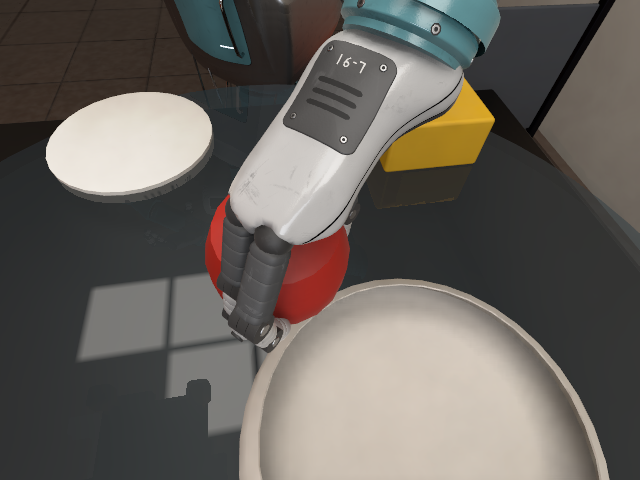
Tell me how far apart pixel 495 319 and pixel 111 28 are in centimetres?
289.8

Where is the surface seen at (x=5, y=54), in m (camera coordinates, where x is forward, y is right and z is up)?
(2.165, -1.831, 1.080)

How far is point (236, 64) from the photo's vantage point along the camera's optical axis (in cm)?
85.3

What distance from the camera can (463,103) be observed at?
0.575 meters

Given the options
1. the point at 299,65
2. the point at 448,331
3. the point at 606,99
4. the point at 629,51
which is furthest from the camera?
the point at 606,99

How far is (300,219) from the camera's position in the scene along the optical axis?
14.8cm

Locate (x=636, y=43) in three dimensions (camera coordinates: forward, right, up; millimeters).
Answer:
(1339, 1140, 708)

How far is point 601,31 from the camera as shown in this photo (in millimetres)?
1465

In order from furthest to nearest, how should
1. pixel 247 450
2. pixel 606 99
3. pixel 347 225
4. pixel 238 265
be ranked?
pixel 606 99, pixel 247 450, pixel 347 225, pixel 238 265

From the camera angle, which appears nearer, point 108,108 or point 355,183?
point 355,183

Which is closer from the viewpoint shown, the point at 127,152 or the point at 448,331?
the point at 448,331

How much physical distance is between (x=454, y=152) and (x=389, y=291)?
0.276m

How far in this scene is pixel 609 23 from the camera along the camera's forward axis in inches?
56.26

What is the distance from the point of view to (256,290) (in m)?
0.163

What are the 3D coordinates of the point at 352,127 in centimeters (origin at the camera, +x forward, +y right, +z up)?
(14.4, 1.3, 4.3)

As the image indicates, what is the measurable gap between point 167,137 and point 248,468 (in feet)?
1.662

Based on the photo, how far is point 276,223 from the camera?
0.148 metres

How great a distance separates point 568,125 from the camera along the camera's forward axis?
167.2 cm

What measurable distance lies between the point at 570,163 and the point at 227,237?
1.951 m

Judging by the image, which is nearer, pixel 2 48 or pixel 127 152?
pixel 127 152

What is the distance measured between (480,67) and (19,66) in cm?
247.0

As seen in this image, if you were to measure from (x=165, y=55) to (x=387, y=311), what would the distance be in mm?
2361

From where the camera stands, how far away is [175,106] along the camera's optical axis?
0.666m
